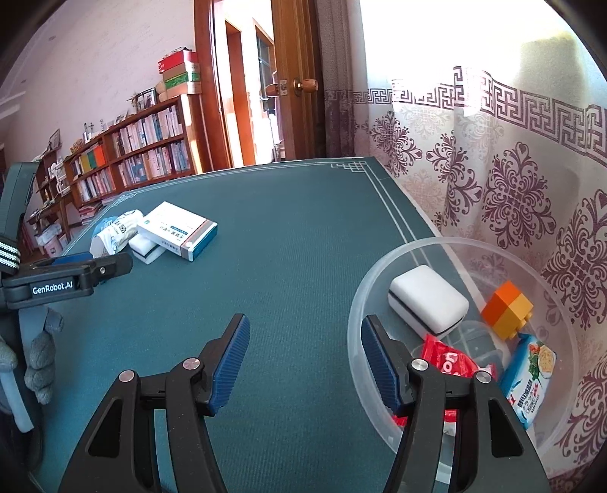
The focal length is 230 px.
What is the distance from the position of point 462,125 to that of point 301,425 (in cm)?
30.8

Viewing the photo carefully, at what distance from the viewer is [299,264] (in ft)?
0.819

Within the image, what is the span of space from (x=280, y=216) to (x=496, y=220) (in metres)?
0.314

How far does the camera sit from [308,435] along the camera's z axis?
0.119 meters

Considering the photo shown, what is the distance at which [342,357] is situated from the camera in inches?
6.43

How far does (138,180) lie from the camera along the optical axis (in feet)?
4.525

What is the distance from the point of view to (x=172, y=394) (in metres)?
0.057

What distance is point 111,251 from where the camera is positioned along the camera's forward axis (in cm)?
24.4

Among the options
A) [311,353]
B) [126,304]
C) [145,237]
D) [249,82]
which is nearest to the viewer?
[311,353]

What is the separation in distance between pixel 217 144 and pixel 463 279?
163.3cm

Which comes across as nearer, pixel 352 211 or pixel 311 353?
pixel 311 353

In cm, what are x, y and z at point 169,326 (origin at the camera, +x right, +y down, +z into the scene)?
(-13.2, 6.8, 19.4)

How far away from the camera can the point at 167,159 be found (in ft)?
4.280

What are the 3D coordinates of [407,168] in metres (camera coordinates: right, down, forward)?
(0.197, -0.169, 0.397)

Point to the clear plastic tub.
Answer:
(383, 266)

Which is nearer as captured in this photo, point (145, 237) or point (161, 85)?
point (145, 237)

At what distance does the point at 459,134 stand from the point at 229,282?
0.982 feet

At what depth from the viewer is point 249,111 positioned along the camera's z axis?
7.192 feet

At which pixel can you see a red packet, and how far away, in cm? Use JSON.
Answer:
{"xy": [448, 360], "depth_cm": 11.9}
